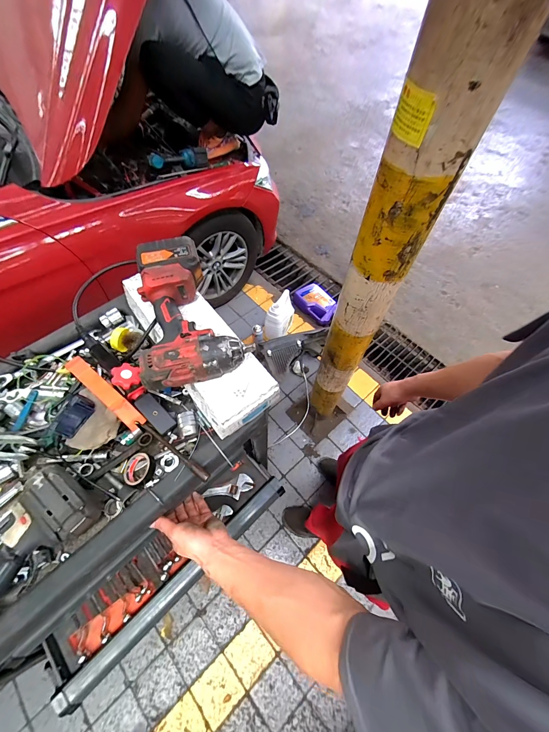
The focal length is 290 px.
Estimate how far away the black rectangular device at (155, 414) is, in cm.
54.8
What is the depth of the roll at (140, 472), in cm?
51.3
